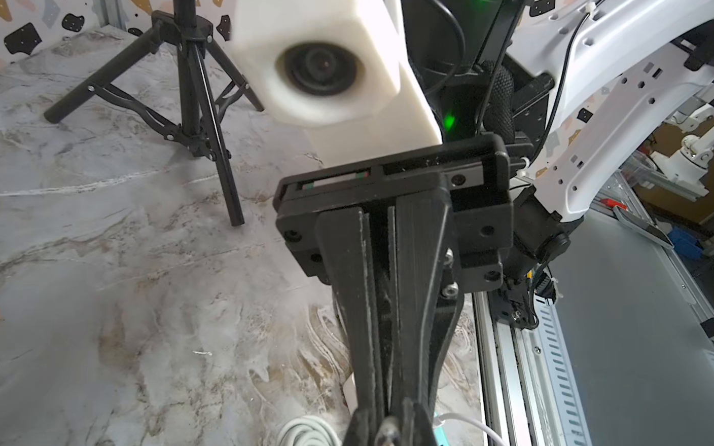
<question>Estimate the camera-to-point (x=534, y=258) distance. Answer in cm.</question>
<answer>46.7 cm</answer>
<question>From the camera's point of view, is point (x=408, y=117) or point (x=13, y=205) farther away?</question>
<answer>Point (x=13, y=205)</answer>
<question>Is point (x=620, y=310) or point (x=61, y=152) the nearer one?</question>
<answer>Point (x=61, y=152)</answer>
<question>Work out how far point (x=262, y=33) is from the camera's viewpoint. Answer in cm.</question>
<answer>7.4 cm</answer>
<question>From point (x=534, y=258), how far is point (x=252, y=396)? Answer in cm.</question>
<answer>39.3 cm</answer>
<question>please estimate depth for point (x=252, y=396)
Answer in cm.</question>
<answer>32.9 cm</answer>
